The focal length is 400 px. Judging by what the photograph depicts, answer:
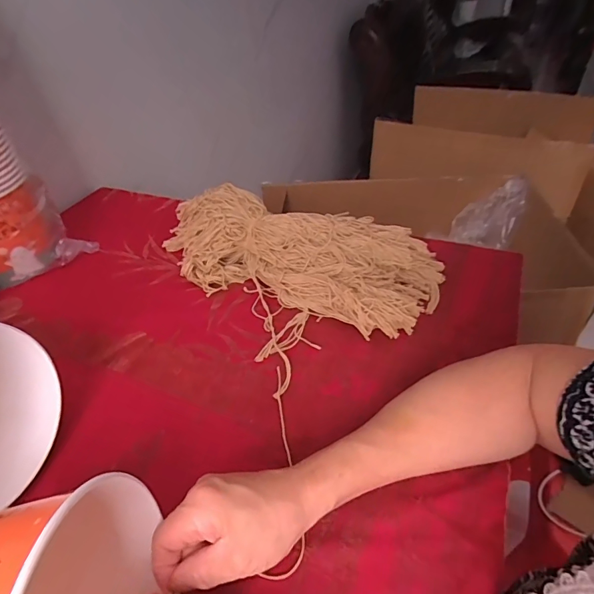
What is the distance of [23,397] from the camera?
0.402 m

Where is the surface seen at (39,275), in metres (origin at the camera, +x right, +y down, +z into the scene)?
(-0.400, -0.032, 0.619)

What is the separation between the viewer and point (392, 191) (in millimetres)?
1128

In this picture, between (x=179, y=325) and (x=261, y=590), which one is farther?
(x=179, y=325)

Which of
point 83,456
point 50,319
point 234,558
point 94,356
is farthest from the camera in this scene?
point 50,319

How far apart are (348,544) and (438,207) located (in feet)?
3.534

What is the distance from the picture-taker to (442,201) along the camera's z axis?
1175 mm

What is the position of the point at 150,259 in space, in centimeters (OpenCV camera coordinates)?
(-23.3, -6.0, 63.8)

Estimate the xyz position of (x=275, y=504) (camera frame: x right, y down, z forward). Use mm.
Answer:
(-14, 141, 272)

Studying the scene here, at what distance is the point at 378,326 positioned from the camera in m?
0.461

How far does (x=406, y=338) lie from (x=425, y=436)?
0.552 feet

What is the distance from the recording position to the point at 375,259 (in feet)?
1.738

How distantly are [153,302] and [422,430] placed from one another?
1.283 feet

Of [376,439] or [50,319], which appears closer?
[376,439]

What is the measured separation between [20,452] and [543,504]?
723mm

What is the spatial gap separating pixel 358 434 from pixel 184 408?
19.7 centimetres

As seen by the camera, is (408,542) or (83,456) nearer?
(408,542)

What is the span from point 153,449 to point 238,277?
0.258 meters

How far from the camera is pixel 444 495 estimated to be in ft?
1.092

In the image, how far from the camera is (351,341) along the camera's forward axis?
471 millimetres

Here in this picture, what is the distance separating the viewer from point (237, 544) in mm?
261

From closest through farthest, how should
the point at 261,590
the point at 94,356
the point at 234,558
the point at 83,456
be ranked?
the point at 234,558 → the point at 261,590 → the point at 83,456 → the point at 94,356

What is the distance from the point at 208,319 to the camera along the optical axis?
517 millimetres
